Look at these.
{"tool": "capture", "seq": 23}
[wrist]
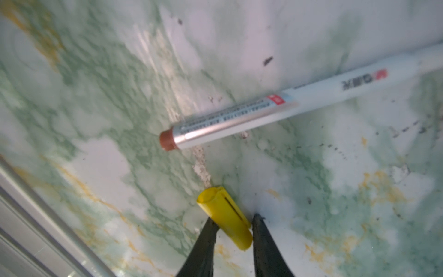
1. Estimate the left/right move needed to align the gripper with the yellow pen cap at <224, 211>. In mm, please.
4 mm left
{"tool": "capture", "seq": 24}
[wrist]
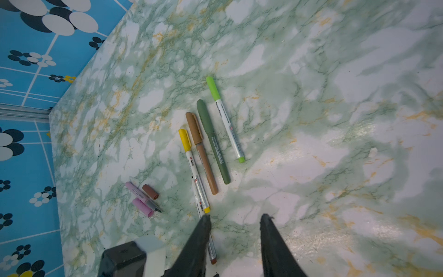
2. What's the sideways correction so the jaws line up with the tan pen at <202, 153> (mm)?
50 mm left
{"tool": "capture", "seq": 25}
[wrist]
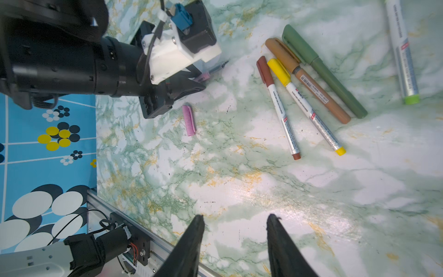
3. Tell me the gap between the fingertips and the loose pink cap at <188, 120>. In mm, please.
228 mm
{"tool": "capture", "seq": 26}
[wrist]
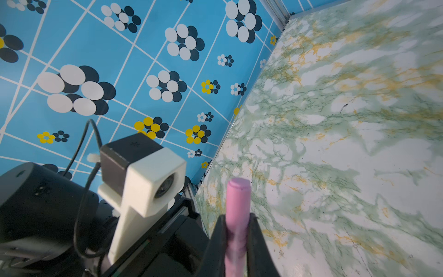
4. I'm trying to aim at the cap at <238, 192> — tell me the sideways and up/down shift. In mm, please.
3 mm right and 31 mm up
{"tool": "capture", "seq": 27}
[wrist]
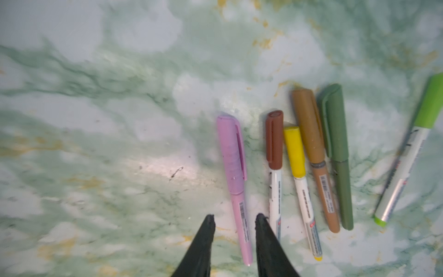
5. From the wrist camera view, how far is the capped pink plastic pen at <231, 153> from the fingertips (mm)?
42 mm
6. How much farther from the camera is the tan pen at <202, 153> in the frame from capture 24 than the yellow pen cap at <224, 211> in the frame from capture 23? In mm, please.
173 mm
